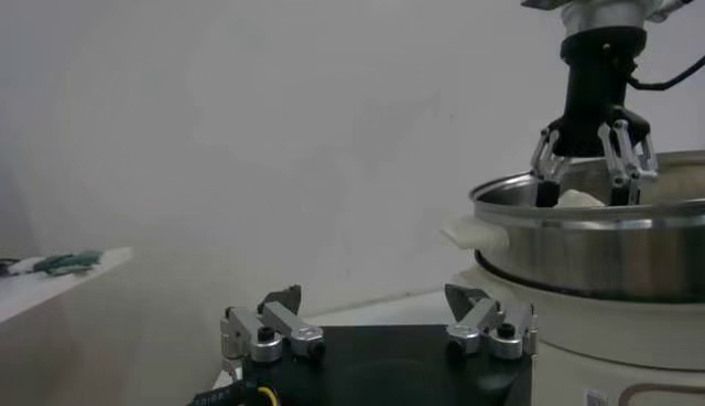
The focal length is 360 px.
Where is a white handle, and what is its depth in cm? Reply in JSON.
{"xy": [474, 234], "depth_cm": 35.0}
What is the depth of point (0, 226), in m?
0.66
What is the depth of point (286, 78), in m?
0.65
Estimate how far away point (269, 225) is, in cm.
68.5
